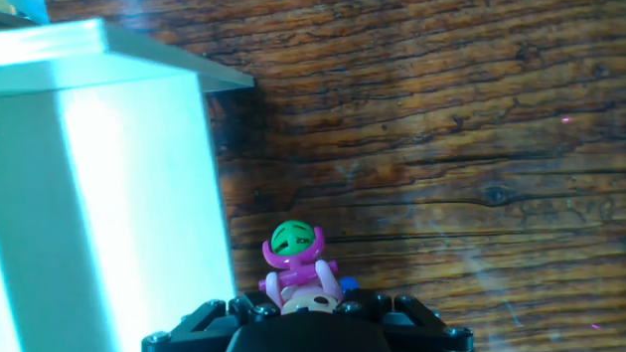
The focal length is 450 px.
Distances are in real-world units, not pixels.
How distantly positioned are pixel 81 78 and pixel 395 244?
1.383 feet

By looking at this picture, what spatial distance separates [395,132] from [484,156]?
4.40 inches

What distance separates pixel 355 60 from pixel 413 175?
157 millimetres

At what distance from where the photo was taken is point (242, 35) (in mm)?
528

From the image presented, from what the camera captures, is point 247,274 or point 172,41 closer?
point 172,41

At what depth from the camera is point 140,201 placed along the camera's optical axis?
29.2 centimetres

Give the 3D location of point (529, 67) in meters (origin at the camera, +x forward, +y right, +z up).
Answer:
(0.526, 0.254, 0.128)

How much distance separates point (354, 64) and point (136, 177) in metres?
0.319

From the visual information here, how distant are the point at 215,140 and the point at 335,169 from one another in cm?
15.2

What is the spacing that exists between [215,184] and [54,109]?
0.109m

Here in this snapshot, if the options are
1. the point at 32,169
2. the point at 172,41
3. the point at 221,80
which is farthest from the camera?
the point at 172,41

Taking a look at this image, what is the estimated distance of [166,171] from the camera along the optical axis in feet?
0.946

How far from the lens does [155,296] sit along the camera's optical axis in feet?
0.989

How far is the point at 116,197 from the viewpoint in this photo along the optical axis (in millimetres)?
292

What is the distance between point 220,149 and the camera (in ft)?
1.812

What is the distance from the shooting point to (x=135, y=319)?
305 millimetres

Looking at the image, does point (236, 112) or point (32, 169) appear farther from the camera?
point (236, 112)

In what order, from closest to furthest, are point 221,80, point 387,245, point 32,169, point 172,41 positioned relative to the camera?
point 32,169, point 221,80, point 172,41, point 387,245

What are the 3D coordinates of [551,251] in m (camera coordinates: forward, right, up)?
(0.567, 0.301, -0.094)

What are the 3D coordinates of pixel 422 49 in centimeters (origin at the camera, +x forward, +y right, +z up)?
(52.5, 12.9, 14.9)

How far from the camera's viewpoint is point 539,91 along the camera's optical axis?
20.92 inches

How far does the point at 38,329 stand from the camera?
30.7cm

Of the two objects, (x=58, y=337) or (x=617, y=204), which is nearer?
(x=58, y=337)
